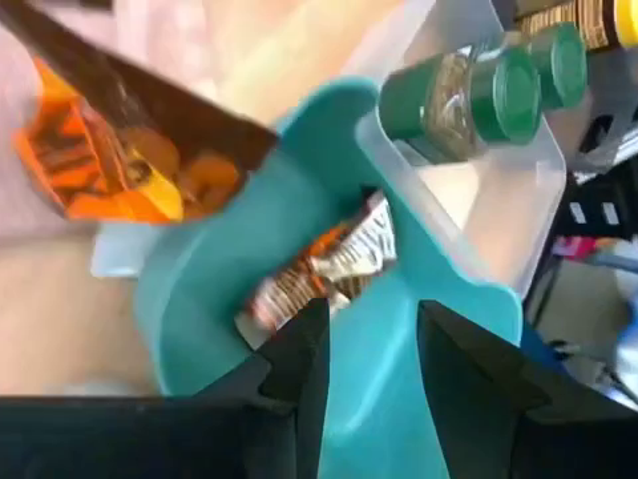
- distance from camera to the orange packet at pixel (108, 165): 13.4 cm.
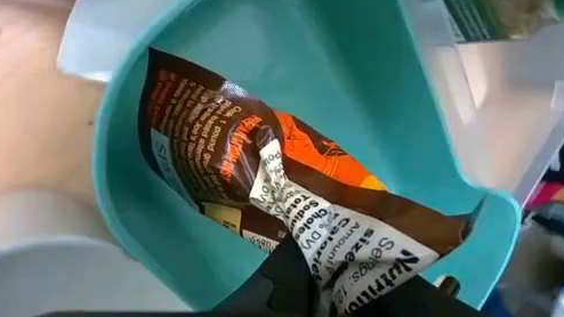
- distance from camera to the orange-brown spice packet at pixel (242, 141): 9.7 cm.
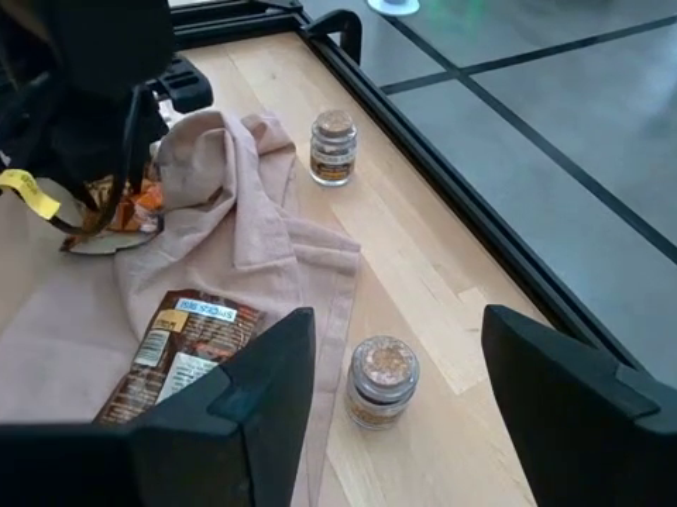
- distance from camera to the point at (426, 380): 31.6 cm.
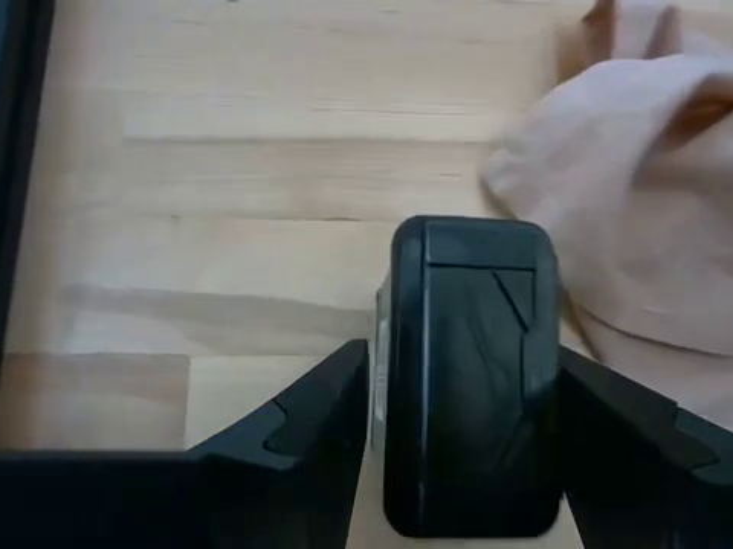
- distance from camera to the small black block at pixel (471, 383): 8.7 cm.
